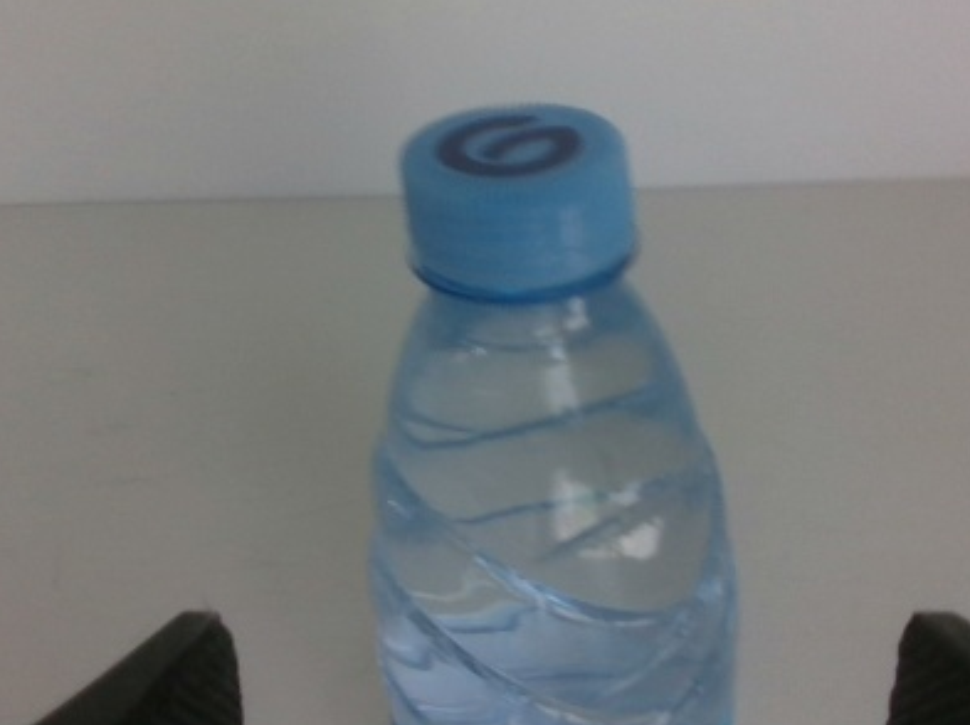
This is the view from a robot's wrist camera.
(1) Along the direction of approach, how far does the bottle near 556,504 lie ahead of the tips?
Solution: 0.045 m
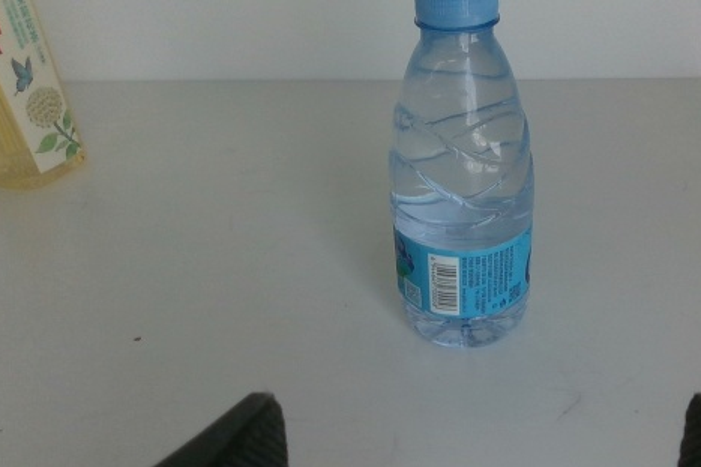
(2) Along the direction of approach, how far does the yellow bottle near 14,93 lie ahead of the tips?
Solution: 0.339 m
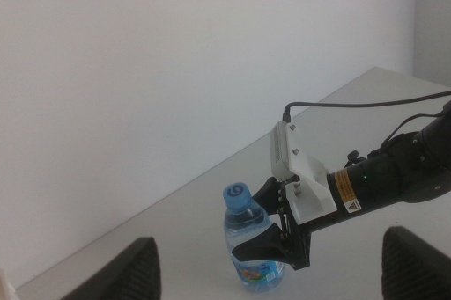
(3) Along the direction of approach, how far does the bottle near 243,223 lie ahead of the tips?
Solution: 0.301 m
